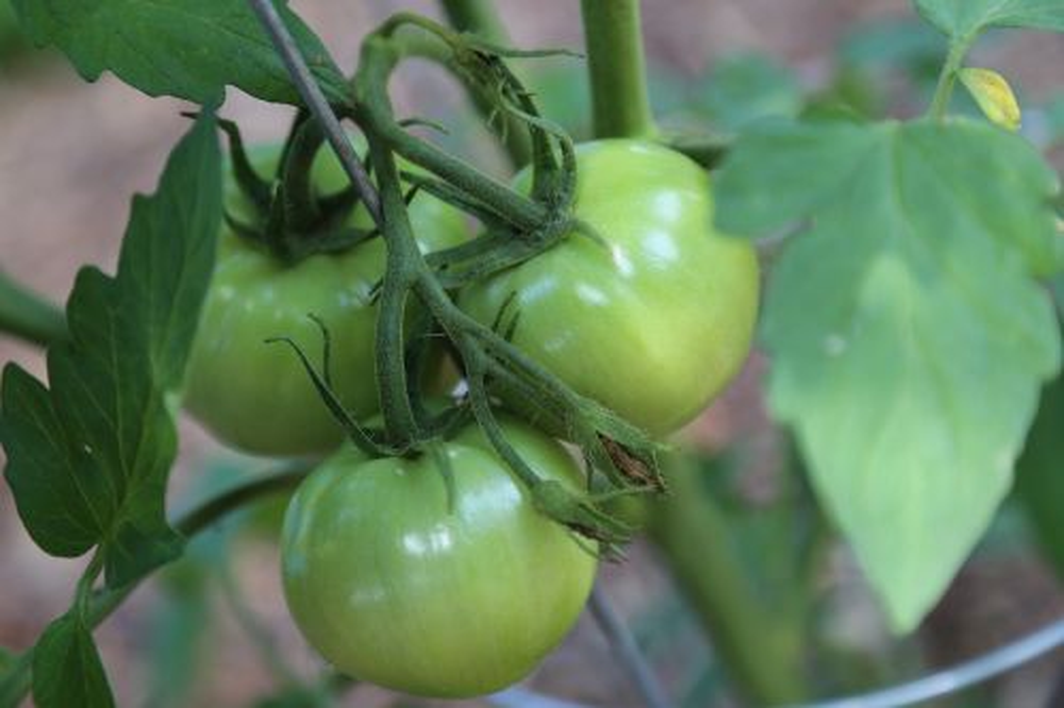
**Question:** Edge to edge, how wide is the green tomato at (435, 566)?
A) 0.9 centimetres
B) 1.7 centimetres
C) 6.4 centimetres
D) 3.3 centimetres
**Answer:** C)

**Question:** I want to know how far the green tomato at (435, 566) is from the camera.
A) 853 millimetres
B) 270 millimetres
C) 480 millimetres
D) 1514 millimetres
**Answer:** C)

